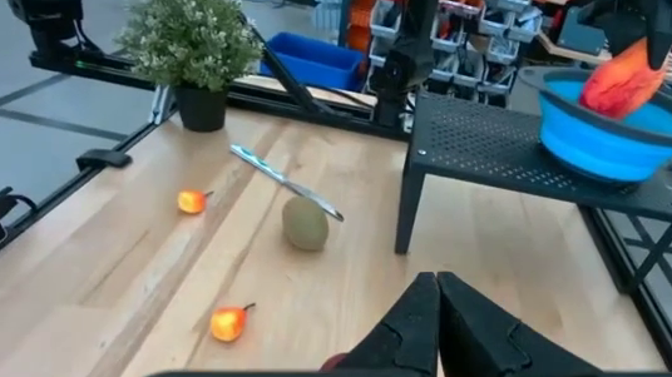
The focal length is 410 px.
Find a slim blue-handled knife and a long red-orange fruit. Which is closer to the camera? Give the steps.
Slim blue-handled knife: at (246, 154), depth ≈ 61.5 cm
Long red-orange fruit: at (622, 84), depth ≈ 43.4 cm
Depths: 43.4 < 61.5
Closer: long red-orange fruit
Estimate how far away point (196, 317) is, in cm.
38.9
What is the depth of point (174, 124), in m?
0.655
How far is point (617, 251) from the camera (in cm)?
57.2
